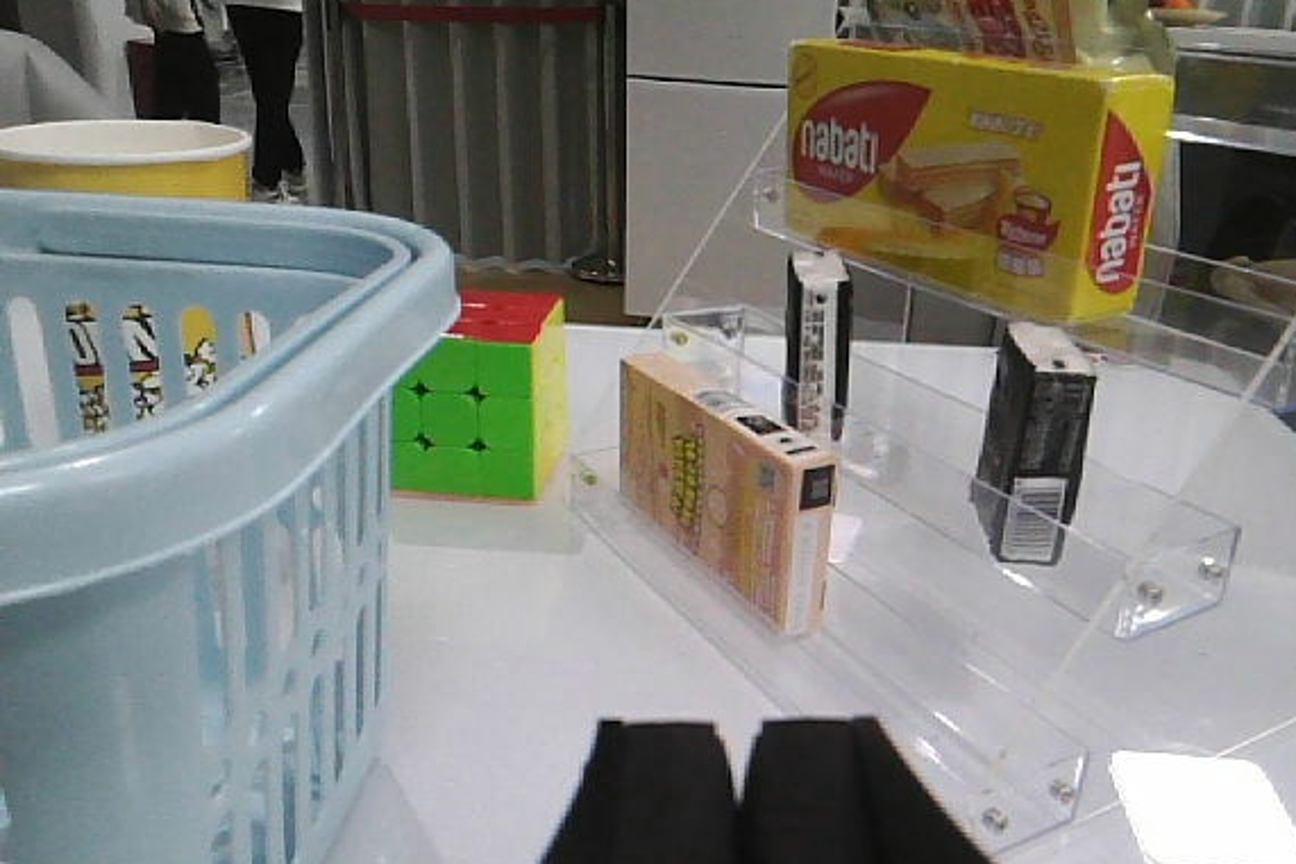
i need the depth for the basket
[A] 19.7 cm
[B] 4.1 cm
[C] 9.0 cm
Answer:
[A] 19.7 cm
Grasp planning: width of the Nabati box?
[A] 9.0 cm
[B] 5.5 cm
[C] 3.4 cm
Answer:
[A] 9.0 cm
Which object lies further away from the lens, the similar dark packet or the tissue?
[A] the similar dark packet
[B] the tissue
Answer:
[A] the similar dark packet
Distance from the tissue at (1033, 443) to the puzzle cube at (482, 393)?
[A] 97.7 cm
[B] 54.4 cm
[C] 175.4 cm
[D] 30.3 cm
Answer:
[D] 30.3 cm
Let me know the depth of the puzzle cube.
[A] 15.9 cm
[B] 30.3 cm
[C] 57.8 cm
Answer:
[C] 57.8 cm
